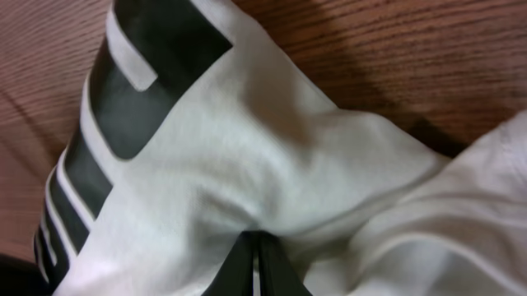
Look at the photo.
(1) To get my fingers lined up with the white fabric near (x=398, y=221), which way and how far do I move sideways?
A. 4.6 centimeters right
B. 4.6 centimeters left
Solution: A
(2) Report the depth value at the white fabric near (x=398, y=221).
A. 2.2 centimeters
B. 1.1 centimeters
C. 4.4 centimeters
D. 8.8 centimeters
Solution: D
